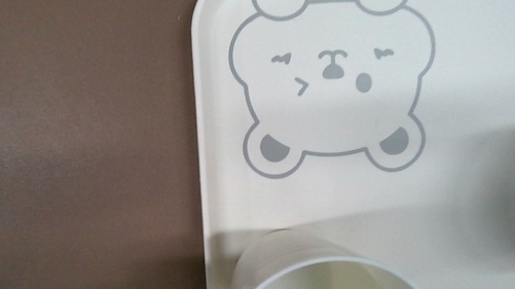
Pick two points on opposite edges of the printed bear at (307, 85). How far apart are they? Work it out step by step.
Physical size ~ 9.1 cm
Edge pixels: (244, 89), (422, 79)
Size in the image = sqrt((422 - 244)**2 + (89 - 79)**2) = 178 px
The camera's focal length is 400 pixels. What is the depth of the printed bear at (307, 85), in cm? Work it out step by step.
Depth = focal length * physical size / size in the image = 400 * 9.1 / 178 = 20.4 cm
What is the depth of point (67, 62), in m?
0.201
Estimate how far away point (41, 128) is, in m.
0.205
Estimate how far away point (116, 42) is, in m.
0.200
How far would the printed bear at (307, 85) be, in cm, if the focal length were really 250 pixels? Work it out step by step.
Depth = focal length * physical size / size in the image = 250 * 9.1 / 178 = 12.8 cm
